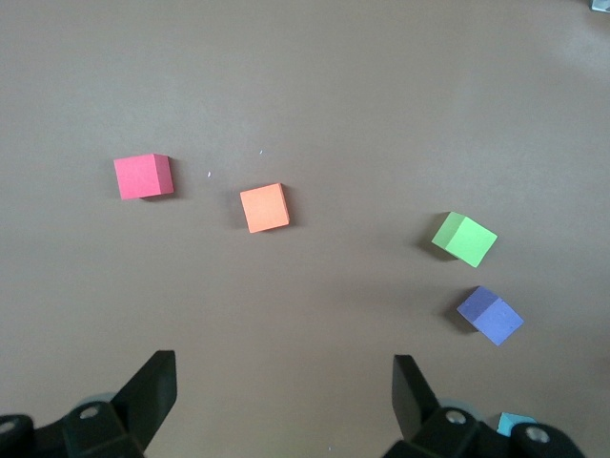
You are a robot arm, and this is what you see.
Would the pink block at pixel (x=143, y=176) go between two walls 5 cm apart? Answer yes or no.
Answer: No.
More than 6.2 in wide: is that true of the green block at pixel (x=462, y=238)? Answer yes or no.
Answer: No.
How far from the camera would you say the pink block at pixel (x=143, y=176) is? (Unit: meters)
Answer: Roughly 0.541 m.
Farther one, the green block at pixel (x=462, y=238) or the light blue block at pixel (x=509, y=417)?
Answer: The light blue block.
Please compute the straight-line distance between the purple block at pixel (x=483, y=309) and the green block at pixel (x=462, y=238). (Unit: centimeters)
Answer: Close to 12.6 cm.
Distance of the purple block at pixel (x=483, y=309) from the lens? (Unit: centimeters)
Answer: The camera is 59.0 cm from the purple block at pixel (x=483, y=309).
